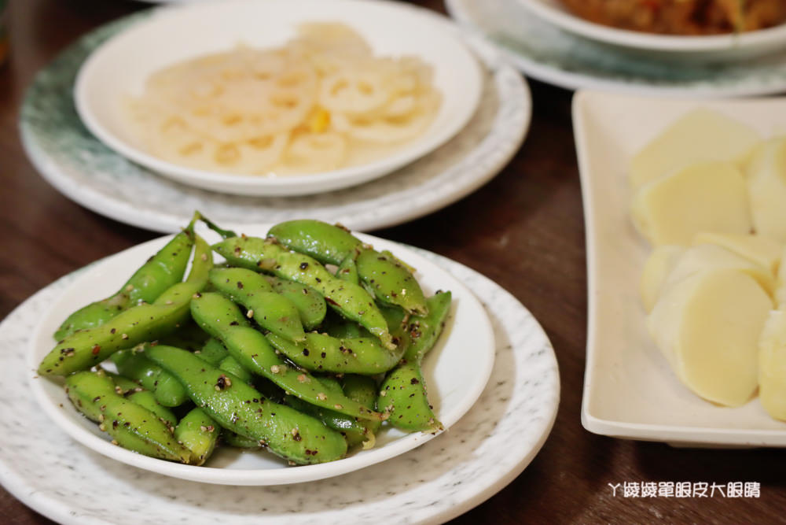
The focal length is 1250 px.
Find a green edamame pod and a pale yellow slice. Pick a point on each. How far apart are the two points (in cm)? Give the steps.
Green edamame pod: pixel (251, 411), depth ≈ 33.4 cm
Pale yellow slice: pixel (713, 333), depth ≈ 37.5 cm
Difference in the image plane ≈ 13.5 cm
Depth difference = 37.5 − 33.4 = 4.1 cm
Distance = √(difference in the image plane² + depth difference²) = √(13.5² + 4.1²) = 14.1 cm
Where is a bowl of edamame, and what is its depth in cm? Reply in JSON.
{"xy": [261, 353], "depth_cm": 34.0}
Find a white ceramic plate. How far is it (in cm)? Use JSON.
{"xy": [346, 205], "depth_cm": 47.9}
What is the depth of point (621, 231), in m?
0.46
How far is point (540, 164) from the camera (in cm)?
52.8
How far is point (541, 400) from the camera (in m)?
0.36
